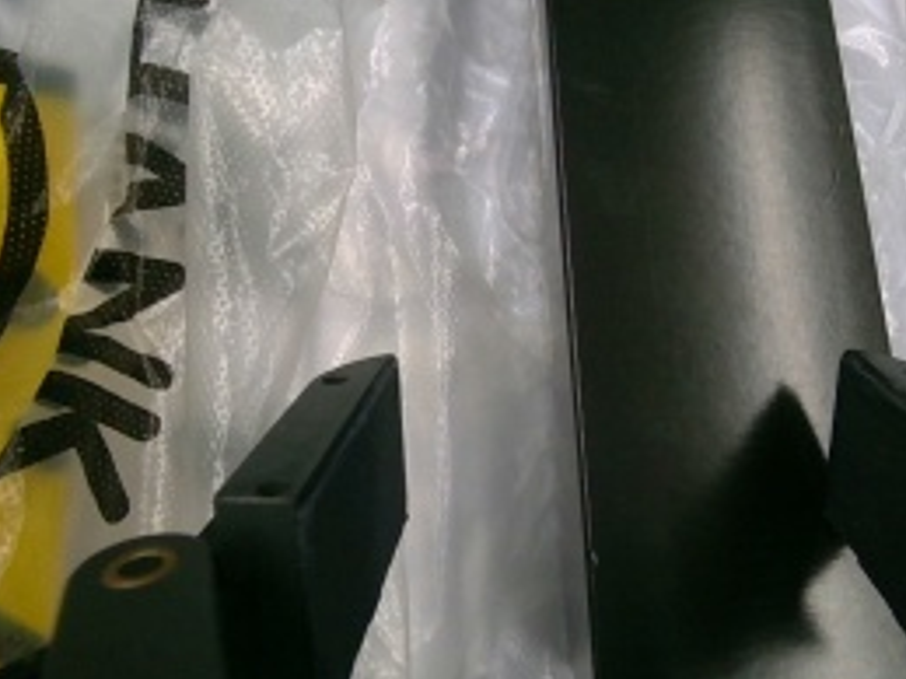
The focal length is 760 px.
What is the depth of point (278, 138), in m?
0.129
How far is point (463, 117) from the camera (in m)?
0.168
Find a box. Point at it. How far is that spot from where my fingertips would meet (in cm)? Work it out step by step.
Where the fingertips would meet: pixel (615, 397), depth ~ 11.2 cm
Box: pixel (708, 285), depth ~ 11.2 cm
Forward = object depth - fingertip depth = 11.2 - 11.2 = 0.0 cm
Right of the fingertips ~ 1.4 cm
Down from the fingertips ~ -1.6 cm
Total distance = sqrt(forward**2 + right**2 + down**2) = sqrt(0.0**2 + 1.4**2 + (-1.6)**2) = 2.1 cm
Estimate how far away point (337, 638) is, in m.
0.074
